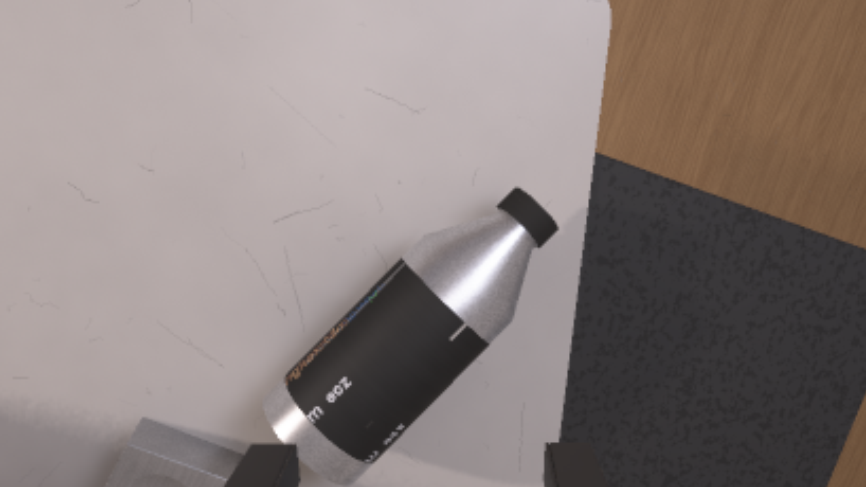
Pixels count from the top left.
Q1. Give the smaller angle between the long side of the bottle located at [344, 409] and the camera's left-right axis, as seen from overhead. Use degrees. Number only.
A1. 44

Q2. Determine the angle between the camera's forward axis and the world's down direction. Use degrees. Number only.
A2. 14

